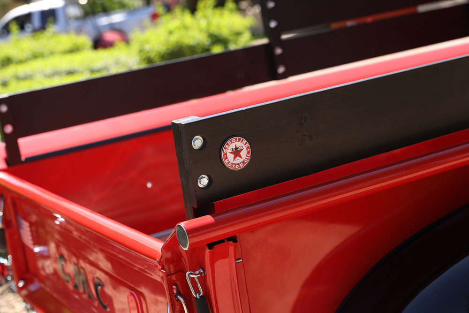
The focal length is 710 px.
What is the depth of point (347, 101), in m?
1.325
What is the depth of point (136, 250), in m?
1.367
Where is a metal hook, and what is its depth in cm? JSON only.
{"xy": [195, 277], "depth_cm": 125.3}
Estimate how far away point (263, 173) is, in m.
1.283
